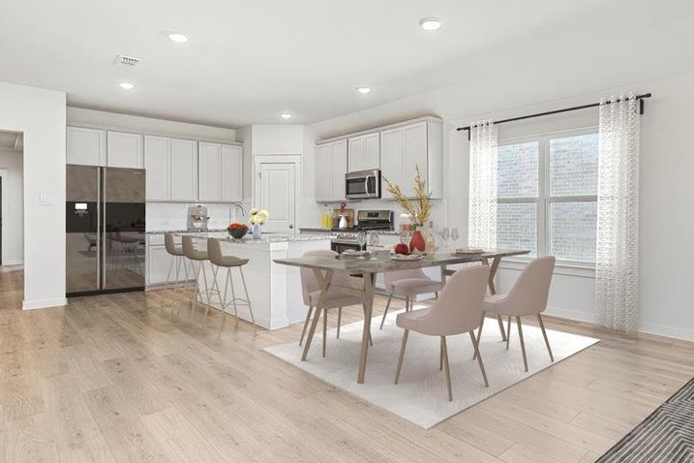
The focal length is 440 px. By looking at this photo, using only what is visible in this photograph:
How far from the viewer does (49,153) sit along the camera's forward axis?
5.52 m

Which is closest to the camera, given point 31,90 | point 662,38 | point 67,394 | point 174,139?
point 67,394

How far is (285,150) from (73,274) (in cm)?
353

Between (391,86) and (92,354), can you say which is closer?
(92,354)

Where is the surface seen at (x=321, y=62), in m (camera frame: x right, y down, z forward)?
(-0.25, -1.73, 4.49)

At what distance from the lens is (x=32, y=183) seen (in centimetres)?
543

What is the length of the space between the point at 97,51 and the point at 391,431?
4.15m

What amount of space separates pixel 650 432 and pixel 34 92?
672 centimetres

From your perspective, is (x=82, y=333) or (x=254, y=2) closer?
(x=254, y=2)

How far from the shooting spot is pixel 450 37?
12.3ft

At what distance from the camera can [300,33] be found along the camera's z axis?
12.2ft

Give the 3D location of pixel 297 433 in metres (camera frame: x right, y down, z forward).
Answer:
(-0.25, 1.05, 2.37)

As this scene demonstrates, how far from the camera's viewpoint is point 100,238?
6.17 m

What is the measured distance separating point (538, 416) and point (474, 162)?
329cm

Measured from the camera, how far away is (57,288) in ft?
18.6

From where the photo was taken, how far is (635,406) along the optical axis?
2.59 meters

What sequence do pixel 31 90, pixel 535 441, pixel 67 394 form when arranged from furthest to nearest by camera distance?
pixel 31 90 → pixel 67 394 → pixel 535 441

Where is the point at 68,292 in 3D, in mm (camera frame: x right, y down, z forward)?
(-3639, 783, 6002)

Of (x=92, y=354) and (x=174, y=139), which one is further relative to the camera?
(x=174, y=139)

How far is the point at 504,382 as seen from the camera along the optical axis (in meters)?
2.99

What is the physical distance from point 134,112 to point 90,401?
17.0ft

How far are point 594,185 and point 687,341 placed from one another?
1.60 meters

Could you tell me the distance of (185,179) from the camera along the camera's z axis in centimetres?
716
